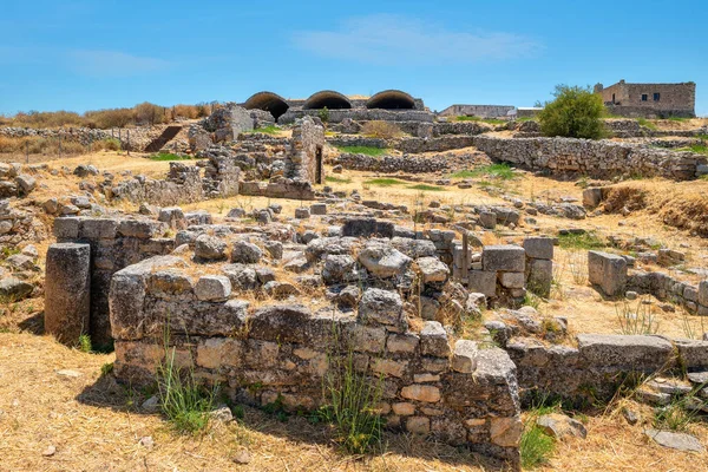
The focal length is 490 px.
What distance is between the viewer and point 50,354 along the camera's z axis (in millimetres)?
5281

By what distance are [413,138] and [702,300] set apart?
25113mm

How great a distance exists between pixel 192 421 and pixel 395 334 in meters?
1.71

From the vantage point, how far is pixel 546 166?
24.4 meters

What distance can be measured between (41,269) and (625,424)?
8.19 m

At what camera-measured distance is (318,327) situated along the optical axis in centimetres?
399

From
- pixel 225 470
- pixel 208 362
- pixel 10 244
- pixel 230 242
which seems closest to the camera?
pixel 225 470

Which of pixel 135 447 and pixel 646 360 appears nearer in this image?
pixel 135 447

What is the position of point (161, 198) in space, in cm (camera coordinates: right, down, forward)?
(-558, -108, 1420)

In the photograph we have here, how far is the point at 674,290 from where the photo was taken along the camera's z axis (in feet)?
29.5

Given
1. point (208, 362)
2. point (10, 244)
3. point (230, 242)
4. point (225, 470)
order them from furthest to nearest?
point (10, 244) > point (230, 242) > point (208, 362) > point (225, 470)

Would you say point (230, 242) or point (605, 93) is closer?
point (230, 242)

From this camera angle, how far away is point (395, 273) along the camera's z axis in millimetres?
4387

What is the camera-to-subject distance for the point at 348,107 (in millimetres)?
43062

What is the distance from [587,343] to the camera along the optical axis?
17.7ft

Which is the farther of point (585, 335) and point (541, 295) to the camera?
point (541, 295)

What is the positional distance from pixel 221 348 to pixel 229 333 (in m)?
0.15

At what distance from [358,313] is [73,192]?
9.49m

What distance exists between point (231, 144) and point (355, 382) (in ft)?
74.8

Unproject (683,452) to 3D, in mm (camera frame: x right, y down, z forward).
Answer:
(3077, 2020, 4578)

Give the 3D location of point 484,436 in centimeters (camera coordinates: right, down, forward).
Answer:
(103, 158, 389)

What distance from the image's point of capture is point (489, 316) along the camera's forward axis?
6.06 meters

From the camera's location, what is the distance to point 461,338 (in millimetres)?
4641
